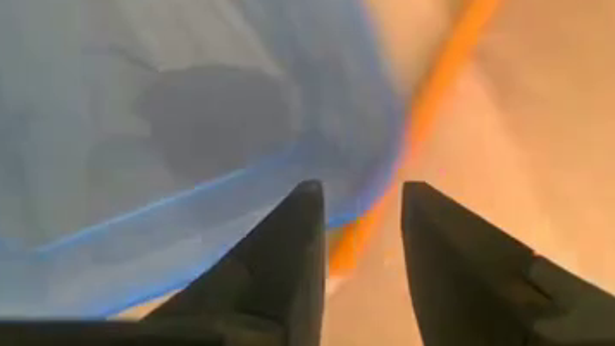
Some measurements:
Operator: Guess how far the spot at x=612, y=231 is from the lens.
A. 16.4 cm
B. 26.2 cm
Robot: A
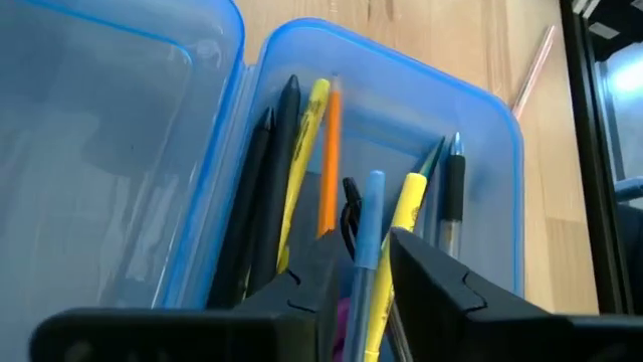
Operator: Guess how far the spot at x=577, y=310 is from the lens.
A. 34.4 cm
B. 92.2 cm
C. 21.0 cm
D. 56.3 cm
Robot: C
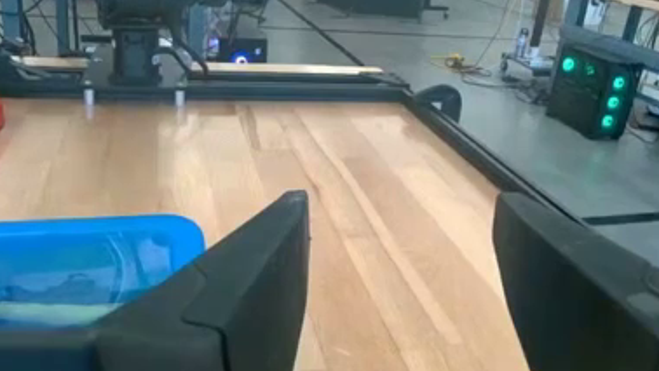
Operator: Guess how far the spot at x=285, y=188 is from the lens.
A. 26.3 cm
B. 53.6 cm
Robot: B
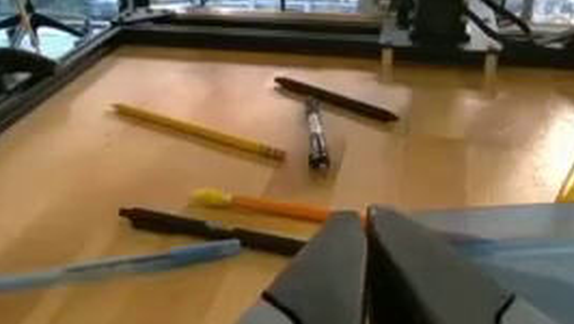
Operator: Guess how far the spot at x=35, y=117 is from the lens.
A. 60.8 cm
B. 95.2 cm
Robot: A
